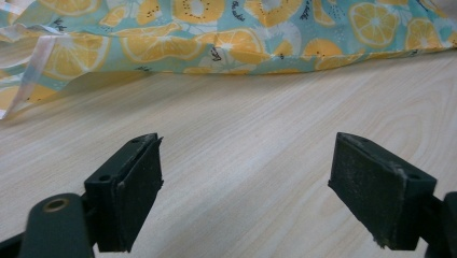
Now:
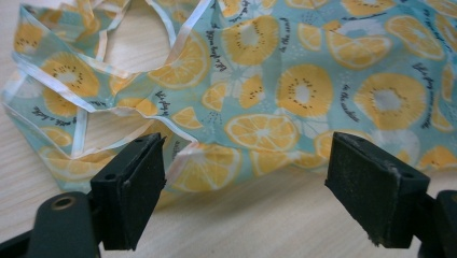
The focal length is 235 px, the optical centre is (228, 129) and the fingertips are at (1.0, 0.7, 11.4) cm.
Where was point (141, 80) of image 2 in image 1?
[35, 8]
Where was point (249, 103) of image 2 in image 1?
[146, 21]
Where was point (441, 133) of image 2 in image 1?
[324, 28]
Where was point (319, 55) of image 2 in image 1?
out of view
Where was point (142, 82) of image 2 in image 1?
[37, 10]
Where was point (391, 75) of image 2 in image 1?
out of view
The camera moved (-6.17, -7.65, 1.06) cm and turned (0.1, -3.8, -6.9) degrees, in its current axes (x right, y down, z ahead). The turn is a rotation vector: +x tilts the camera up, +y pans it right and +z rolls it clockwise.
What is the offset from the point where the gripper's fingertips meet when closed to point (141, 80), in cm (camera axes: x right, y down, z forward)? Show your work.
In image 1: (35, 8)
Lens distortion: small
Corrected for the turn = (35, 8) rotated by (-0.1, 3.8, 6.9) degrees = (75, -6)
Disparity in y = -6 − 80 = -86 px
Pixels from centre = -6 − 129 = -135 px
Depth = (focal length × move down − pixels from centre × move ahead) ÷ disparity = (235 × (-7.65) − (-135) × 1.06) ÷ (-86) = (-1797.75 − (-143.1)) ÷ (-86) = -1654.65 ÷ (-86) = 19.2 cm
Right of the camera = (x − centre x) × depth ÷ focal length = (141 − 228) × 19.2 ÷ 235 = -7.1 cm
Down from the camera = (y − centre y) × depth ÷ focal length = (80 − 129) × 19.2 ÷ 235 = -4.0 cm
From the fingertips = (right, down, depth) − fingertips = (-7.1, -4.0, 19.2) − (1.0, 0.7, 11.4) = (-8.1, -4.7, 7.8) cm
Would closing now pinch that exact spot? no
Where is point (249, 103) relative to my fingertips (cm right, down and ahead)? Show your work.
In image 1: (146, 21)
Lens distortion: small
Corrected for the turn = (146, 21) rotated by (-0.1, 3.8, 6.9) degrees = (176, 16)
Disparity in y = 16 − 103 = -87 px
Pixels from centre = 16 − 129 = -113 px
Depth = (focal length × move down − pixels from centre × move ahead) ÷ disparity = (235 × (-7.65) − (-113) × 1.06) ÷ (-87) = (-1797.75 − (-119.78)) ÷ (-87) = -1677.97 ÷ (-87) = 19.3 cm
Right of the camera = (x − centre x) × depth ÷ focal length = (249 − 228) × 19.3 ÷ 235 = 1.7 cm
Down from the camera = (y − centre y) × depth ÷ focal length = (103 − 129) × 19.3 ÷ 235 = -2.1 cm
From the fingertips = (right, down, depth) − fingertips = (1.7, -2.1, 19.3) − (1.0, 0.7, 11.4) = (0.7, -2.8, 7.9) cm
Would closing now pinch that exact spot? no
